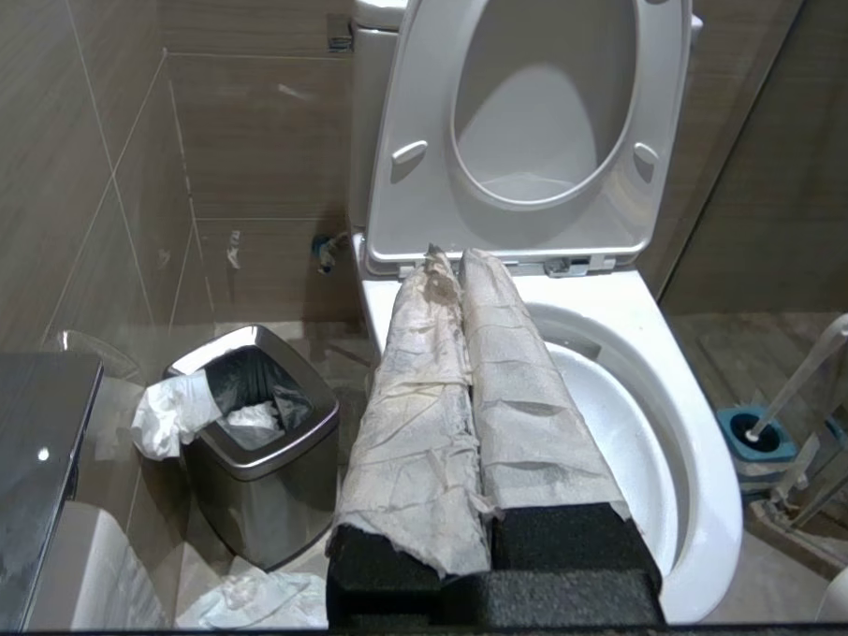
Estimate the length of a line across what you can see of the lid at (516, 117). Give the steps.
Real span ~ 36.2 cm
Edge pixels: (384, 117), (677, 117)
Apparent span = 677 - 384 = 293 px
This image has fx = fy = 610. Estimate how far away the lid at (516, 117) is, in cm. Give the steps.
Depth = focal length * real span / apparent span = 610 * 36.2 / 293 = 75.4 cm
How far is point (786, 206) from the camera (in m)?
1.200
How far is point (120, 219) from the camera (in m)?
0.688
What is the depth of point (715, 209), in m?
1.184
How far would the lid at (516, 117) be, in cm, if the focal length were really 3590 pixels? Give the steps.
Depth = focal length * real span / apparent span = 3590 * 36.2 / 293 = 443.5 cm
